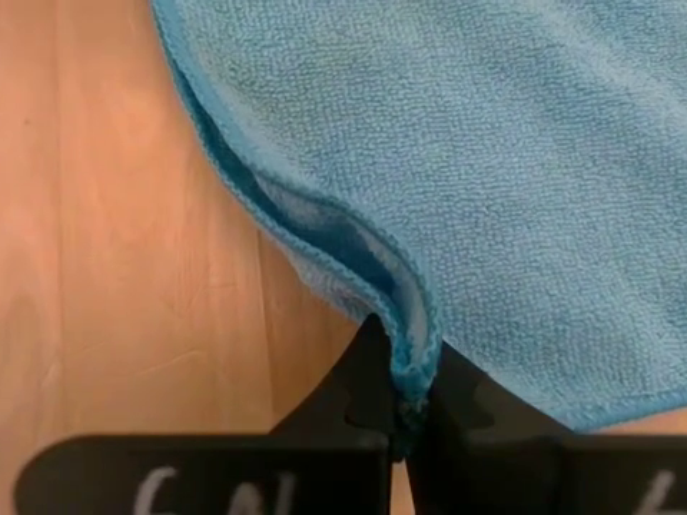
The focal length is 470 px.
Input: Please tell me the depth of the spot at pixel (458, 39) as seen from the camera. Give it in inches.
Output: 5.5 inches
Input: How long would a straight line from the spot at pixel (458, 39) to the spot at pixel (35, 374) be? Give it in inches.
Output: 5.8 inches
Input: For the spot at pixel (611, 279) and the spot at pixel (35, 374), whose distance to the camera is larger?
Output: the spot at pixel (611, 279)
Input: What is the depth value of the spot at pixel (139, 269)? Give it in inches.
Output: 4.6 inches
